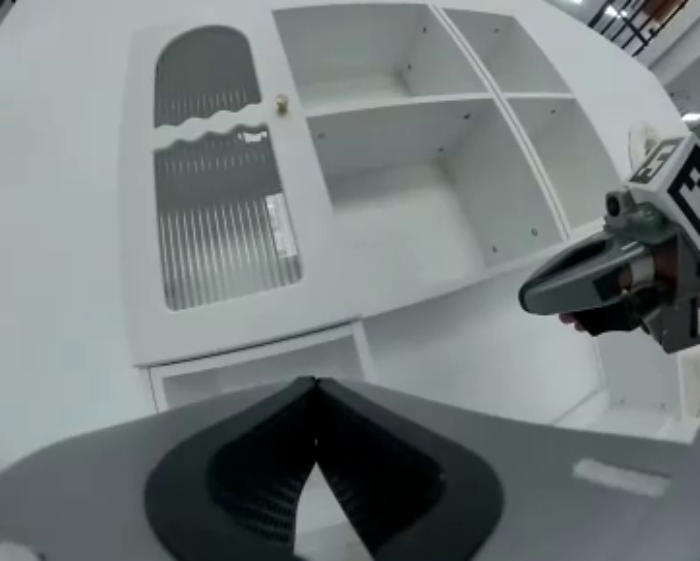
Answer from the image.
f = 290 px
Input: Distance of the spot at <445, 279> from the lens (centimeters)? Just the number.
Output: 66.7
Input: I want to know how far the small knob located at <281, 105> is from the spot at <405, 12>. Report lengths in centimeters. Just the number.
Output: 47.1
Input: Next: depth of the spot at <439, 215> minus depth of the small knob located at <281, 105>. Report lengths in centimeters. Just the number.
Output: 31.8
